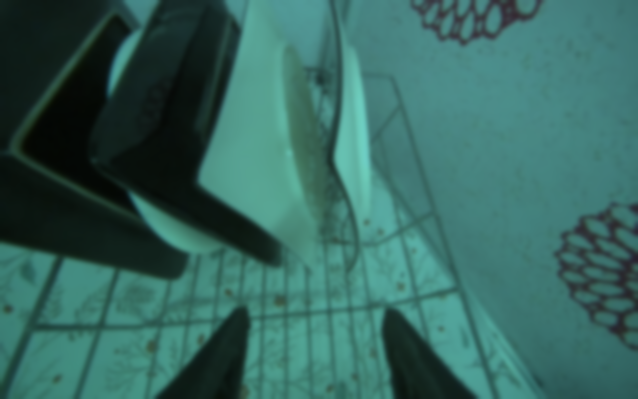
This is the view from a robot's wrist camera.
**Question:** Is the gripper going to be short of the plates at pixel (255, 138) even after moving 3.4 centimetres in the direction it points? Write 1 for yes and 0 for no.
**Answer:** 1

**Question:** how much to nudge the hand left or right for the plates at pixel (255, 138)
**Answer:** 3.2 centimetres to the left.

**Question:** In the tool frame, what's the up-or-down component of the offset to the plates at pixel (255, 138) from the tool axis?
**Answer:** Approximately 5.8 centimetres up.

